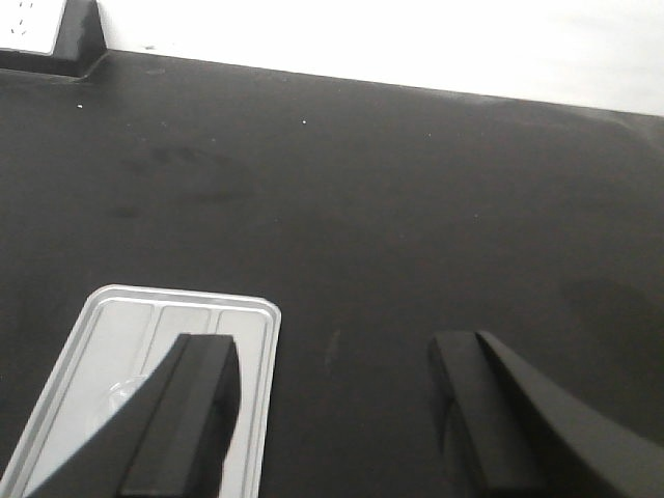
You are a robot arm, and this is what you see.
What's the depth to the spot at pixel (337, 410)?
approximately 35.6 cm
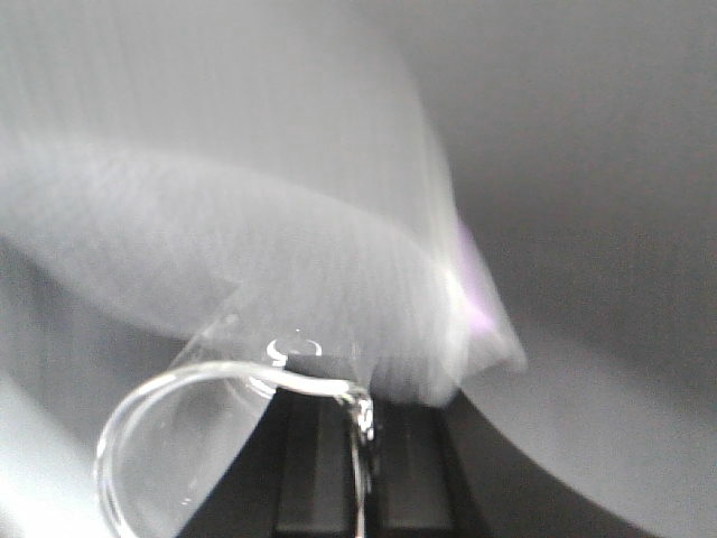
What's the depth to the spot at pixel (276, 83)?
approximately 27.1 cm
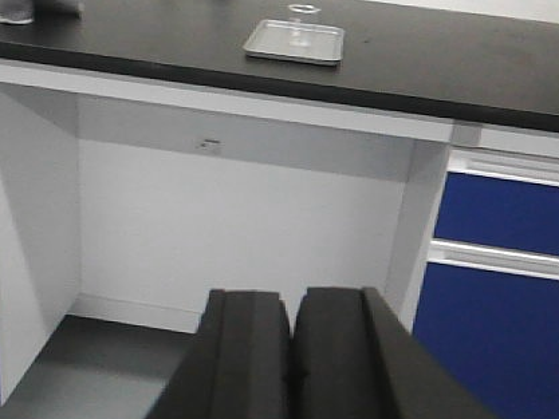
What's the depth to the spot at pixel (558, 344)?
approximately 105.5 cm
